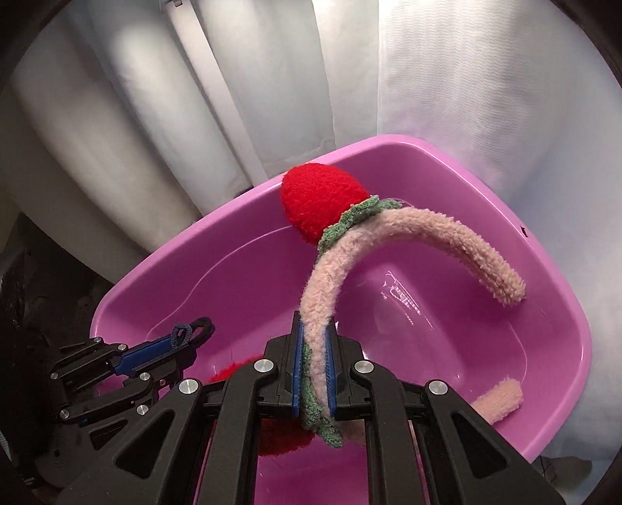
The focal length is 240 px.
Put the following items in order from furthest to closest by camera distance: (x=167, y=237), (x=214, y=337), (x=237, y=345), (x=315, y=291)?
(x=167, y=237), (x=237, y=345), (x=214, y=337), (x=315, y=291)

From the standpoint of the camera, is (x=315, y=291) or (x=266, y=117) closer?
(x=315, y=291)

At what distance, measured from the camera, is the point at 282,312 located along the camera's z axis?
0.306 meters

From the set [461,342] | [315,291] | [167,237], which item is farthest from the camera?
[167,237]

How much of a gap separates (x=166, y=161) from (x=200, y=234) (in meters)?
0.196

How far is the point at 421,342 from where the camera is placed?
0.258 meters

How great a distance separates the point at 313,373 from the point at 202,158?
12.92 inches

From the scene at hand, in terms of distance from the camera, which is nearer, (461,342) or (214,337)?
(461,342)

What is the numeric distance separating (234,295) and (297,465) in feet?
0.742

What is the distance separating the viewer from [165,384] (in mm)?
121

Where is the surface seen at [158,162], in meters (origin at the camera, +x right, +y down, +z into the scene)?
(-0.268, -0.178, 0.324)

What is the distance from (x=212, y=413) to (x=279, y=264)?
0.180m

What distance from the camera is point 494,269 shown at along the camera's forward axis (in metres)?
0.108

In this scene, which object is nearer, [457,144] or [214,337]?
[457,144]

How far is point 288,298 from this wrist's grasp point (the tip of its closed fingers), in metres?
0.161

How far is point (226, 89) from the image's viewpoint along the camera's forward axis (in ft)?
0.785

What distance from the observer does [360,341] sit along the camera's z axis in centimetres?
27.8

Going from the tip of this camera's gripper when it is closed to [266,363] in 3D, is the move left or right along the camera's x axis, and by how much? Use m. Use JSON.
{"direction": "left", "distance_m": 0.018}

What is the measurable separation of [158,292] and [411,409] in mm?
214

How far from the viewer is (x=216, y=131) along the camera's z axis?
0.303 m

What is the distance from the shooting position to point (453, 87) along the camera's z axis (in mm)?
95

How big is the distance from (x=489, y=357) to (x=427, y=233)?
16.3 centimetres

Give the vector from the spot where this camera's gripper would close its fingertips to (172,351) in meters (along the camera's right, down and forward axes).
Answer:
(-0.097, 0.024, 0.008)

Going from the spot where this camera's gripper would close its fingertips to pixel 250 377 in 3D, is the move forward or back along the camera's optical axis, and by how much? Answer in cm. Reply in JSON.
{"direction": "back", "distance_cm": 5.7}

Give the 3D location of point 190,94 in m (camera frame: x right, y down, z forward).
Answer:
(-0.167, -0.233, 0.234)

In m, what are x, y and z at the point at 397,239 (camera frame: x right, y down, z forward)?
(0.046, -0.014, 0.123)

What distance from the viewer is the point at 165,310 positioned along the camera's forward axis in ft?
0.674
